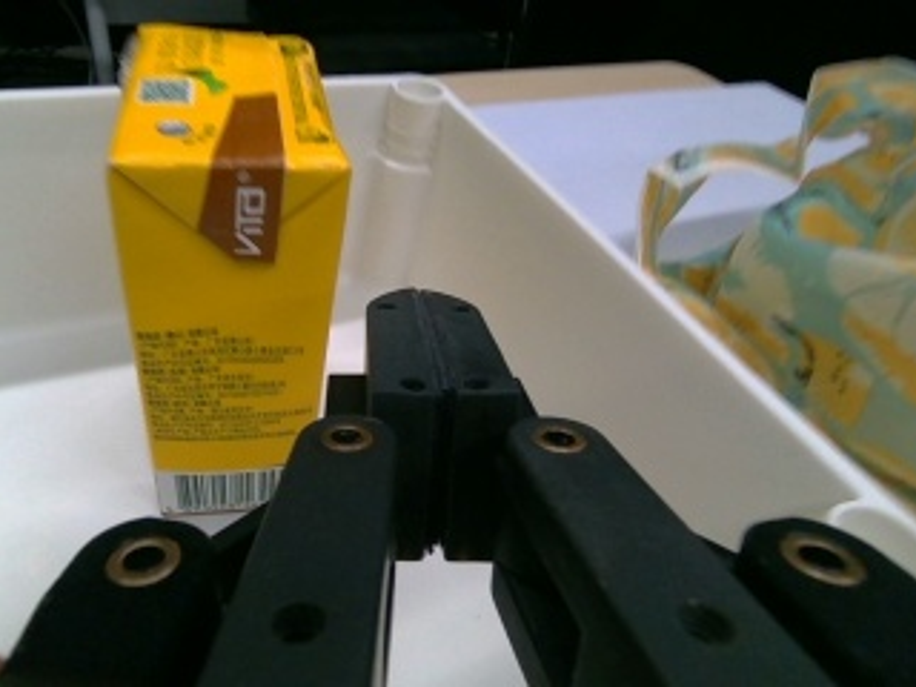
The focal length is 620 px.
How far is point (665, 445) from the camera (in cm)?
14.2
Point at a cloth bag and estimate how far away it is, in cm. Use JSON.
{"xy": [837, 293], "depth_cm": 15.3}
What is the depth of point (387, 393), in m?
0.079
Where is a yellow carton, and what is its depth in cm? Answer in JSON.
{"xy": [230, 164], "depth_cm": 10.5}
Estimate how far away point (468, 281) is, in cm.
20.6
